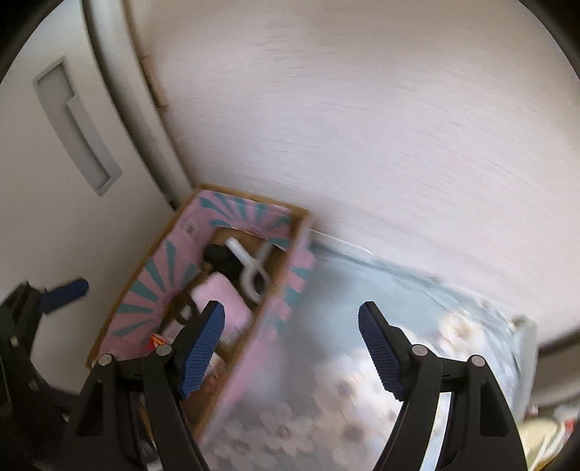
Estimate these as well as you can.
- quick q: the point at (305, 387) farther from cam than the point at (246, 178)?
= no
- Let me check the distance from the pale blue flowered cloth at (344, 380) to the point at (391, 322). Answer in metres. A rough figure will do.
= 0.13
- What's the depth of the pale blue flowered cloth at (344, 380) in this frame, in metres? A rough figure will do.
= 0.31
